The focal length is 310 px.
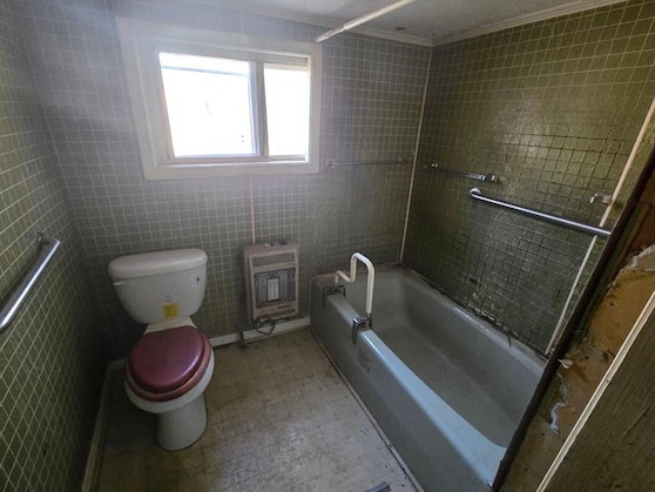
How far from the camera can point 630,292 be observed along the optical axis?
0.50 m

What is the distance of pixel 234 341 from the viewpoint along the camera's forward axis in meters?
2.17

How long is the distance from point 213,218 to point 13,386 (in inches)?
46.1

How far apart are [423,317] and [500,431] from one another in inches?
32.2

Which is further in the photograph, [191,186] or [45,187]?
[191,186]

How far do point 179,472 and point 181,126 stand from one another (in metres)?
1.76

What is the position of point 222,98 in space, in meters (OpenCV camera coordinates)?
(-0.61, -0.85, 1.79)

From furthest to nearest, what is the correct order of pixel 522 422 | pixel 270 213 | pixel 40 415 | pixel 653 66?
pixel 270 213 → pixel 653 66 → pixel 40 415 → pixel 522 422

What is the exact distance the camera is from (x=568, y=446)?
0.59 metres

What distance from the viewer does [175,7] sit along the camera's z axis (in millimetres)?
1478

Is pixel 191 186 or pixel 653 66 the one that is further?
pixel 191 186

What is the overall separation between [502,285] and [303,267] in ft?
4.21

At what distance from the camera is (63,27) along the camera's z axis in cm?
133

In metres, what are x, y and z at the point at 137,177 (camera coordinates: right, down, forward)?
(-1.01, -0.36, 1.62)

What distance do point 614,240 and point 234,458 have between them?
165 centimetres

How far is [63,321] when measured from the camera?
4.16ft

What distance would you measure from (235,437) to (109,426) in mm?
662

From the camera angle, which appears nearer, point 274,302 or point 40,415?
point 40,415

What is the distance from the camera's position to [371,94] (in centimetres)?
204

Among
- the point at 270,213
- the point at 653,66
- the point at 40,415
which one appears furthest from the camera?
the point at 270,213

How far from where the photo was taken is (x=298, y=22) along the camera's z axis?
1.73 m

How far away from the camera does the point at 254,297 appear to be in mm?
2004

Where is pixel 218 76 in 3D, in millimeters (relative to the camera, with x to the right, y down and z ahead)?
(-616, -945, 1754)
